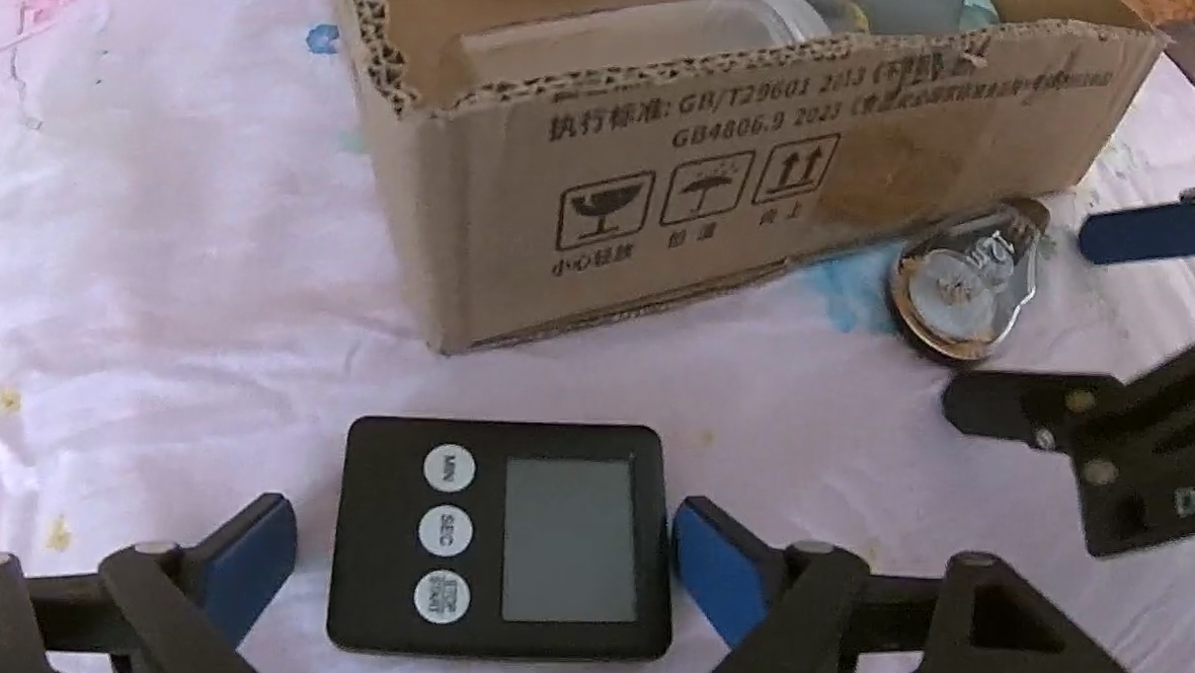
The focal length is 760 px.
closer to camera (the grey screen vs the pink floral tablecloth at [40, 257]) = grey screen
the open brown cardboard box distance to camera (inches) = 6
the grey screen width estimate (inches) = 1
